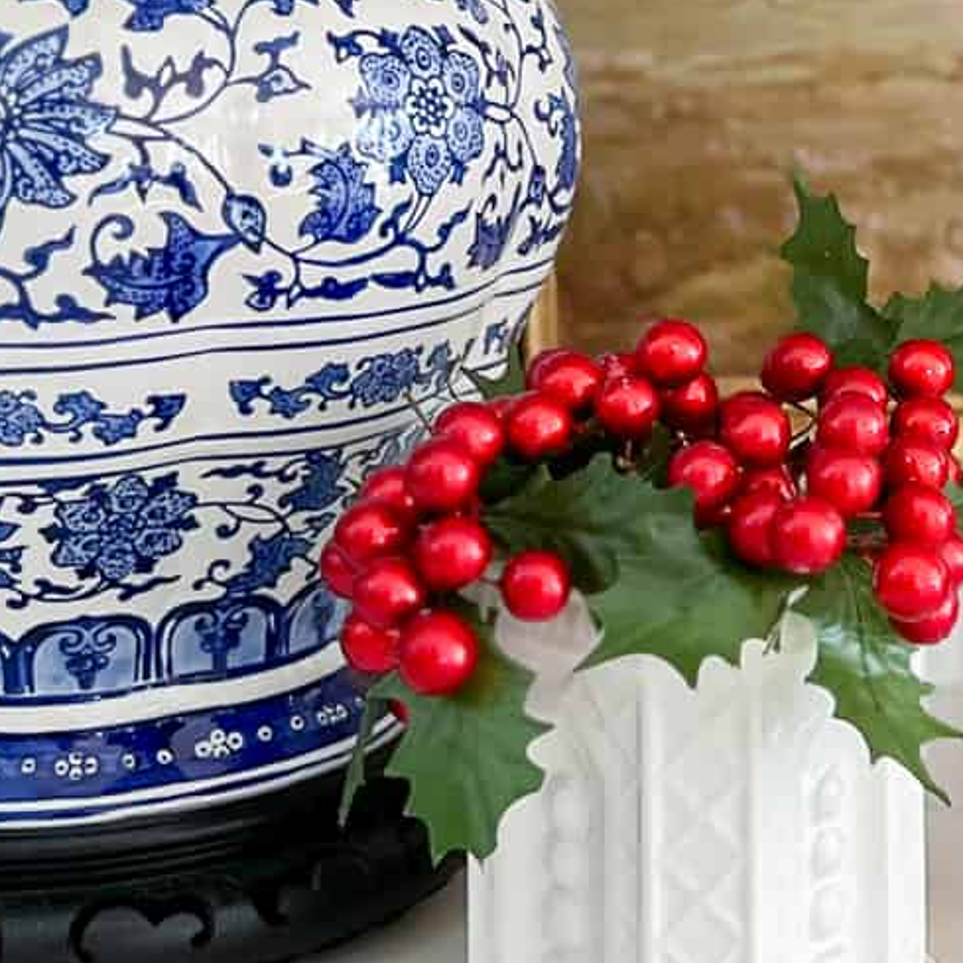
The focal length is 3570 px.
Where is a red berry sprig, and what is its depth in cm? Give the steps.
Location: (721, 457)
Endpoints: (325, 552), (958, 434)
Apparent size = √((958 − 325)² + (552 − 434)²) = 644 px
Actual size ≈ 14.1 cm
Depth = focal length × actual size / apparent size = 3570 × 14.1 / 644 = 78.2 cm
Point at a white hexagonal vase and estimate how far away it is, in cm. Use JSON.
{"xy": [698, 912], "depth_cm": 80.2}
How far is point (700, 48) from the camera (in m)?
1.05
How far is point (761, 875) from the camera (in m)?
0.80
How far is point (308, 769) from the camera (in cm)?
88.1
